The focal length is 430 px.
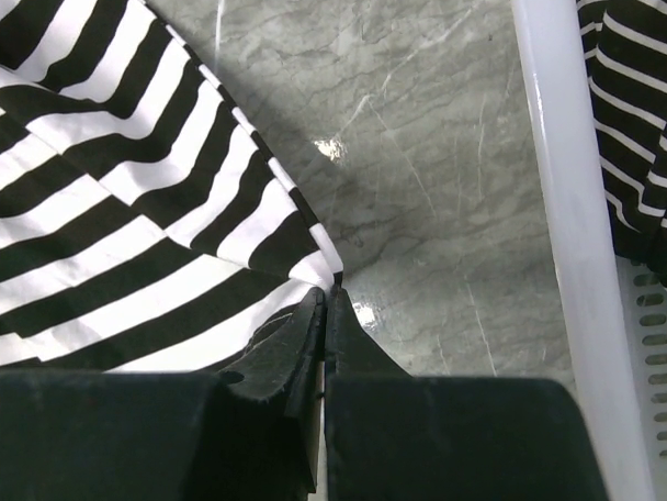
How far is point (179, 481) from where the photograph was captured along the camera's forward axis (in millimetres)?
30

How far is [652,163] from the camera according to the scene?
0.433 ft

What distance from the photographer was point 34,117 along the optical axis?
21.4 cm

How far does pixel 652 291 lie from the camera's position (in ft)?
0.609

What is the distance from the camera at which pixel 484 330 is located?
216 millimetres

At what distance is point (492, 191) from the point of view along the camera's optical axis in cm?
20.5

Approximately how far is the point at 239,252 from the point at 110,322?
109 mm

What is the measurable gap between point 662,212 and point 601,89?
0.155ft

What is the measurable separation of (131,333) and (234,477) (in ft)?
0.797

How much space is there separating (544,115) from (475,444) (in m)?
0.092

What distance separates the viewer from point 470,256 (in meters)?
0.212

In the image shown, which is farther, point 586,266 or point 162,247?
point 162,247

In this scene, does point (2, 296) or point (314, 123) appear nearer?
point (314, 123)

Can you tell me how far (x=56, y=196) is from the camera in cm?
25.5

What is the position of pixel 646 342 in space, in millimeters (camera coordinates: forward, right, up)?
(193, 144, -42)

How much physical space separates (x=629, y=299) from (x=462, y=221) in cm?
8.1

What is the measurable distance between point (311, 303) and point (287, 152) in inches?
4.80

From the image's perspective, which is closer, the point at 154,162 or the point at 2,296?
the point at 154,162

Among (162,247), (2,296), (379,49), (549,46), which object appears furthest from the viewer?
(2,296)

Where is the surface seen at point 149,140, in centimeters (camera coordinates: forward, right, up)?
(23.2, -9.9, 5.9)

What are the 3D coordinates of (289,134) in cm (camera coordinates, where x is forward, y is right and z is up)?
(22.5, -2.3, 6.0)

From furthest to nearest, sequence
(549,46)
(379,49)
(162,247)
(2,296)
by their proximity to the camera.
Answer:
(2,296)
(162,247)
(379,49)
(549,46)

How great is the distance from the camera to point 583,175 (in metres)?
0.100
